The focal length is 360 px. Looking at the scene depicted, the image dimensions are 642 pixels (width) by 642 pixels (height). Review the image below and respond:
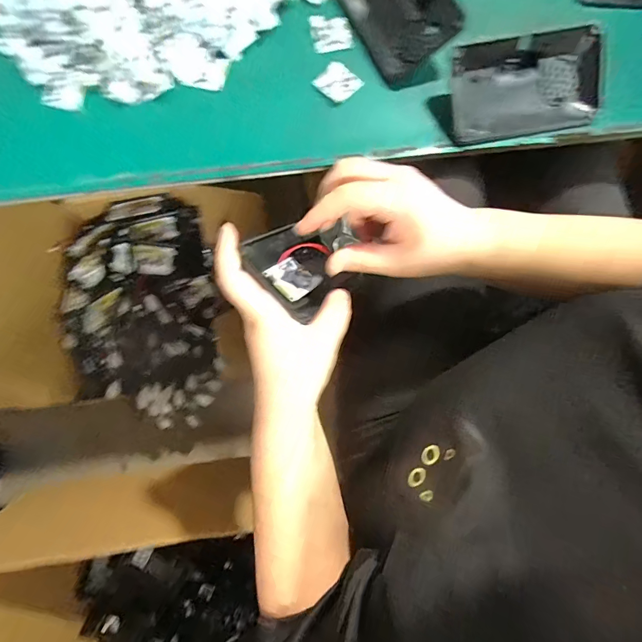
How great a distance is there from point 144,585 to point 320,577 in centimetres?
82.2

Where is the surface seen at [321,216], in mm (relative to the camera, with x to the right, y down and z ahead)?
(0, -75, 260)

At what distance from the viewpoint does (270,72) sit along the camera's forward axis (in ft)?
1.301

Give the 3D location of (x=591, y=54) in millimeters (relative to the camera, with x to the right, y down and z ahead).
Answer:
(268, -264, 360)

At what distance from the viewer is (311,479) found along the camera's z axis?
270mm

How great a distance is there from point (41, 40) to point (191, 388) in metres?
0.610

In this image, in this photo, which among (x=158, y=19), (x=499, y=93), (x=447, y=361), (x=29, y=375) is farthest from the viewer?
(x=29, y=375)

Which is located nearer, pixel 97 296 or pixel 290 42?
pixel 290 42

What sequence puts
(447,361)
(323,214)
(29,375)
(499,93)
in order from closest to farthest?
(323,214)
(499,93)
(447,361)
(29,375)

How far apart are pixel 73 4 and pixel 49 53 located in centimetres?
5.5

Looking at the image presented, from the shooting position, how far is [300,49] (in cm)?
39.1

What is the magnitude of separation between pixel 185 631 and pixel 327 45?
1.172 meters

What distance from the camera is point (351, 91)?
37.7 centimetres

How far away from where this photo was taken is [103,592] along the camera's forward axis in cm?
82.9

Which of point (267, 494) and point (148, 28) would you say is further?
point (148, 28)

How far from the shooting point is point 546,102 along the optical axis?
37.6cm

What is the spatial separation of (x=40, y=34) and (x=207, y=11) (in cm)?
17.0

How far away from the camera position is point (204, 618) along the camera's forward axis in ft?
2.840

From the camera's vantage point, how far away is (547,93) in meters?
0.373

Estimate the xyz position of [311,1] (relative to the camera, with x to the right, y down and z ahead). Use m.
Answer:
(-0.011, -0.353, 0.401)

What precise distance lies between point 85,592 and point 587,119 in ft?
4.049

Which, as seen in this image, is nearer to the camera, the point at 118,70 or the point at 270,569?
the point at 270,569

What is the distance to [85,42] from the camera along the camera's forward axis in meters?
0.353
